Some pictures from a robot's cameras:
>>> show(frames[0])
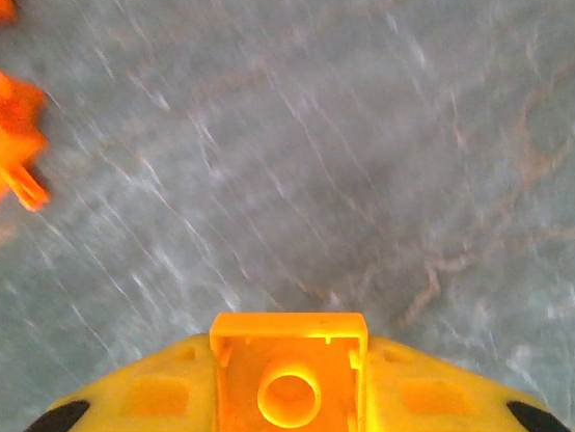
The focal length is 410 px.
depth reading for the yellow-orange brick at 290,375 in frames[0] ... 0.08 m.
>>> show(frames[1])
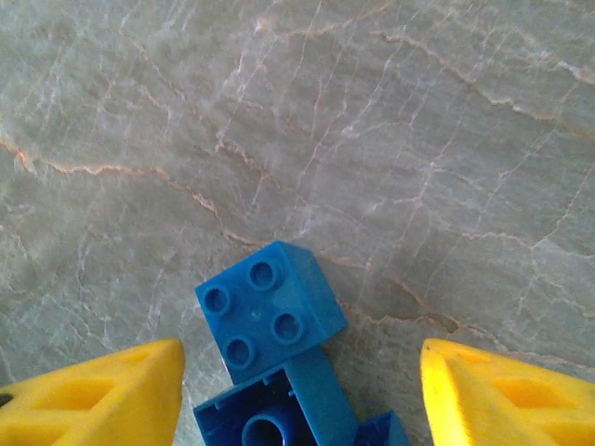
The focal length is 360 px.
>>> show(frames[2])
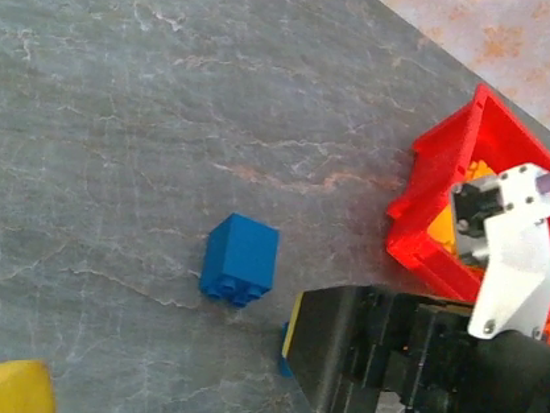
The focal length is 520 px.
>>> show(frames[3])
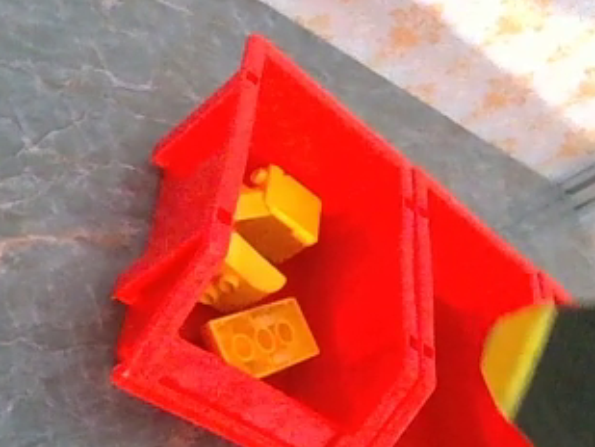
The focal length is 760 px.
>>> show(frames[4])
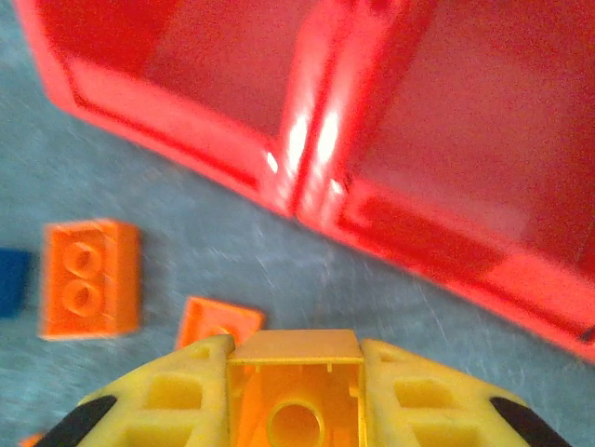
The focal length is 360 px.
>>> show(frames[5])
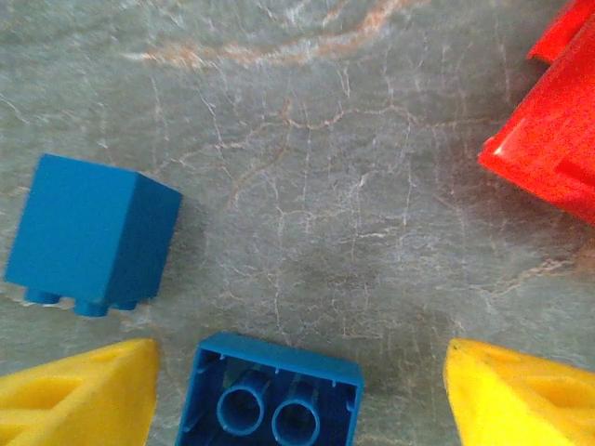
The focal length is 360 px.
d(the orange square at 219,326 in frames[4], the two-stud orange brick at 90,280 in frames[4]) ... 0.06 m.
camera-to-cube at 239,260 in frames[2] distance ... 0.29 m.
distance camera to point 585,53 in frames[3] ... 0.73 m.
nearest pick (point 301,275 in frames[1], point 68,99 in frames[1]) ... Point 301,275 in frames[1].
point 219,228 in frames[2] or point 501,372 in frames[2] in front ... Point 501,372 in frames[2].
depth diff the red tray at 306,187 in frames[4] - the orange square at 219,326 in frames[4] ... -0.03 m.
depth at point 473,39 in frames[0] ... 0.13 m.
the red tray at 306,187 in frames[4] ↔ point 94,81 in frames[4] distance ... 0.10 m.
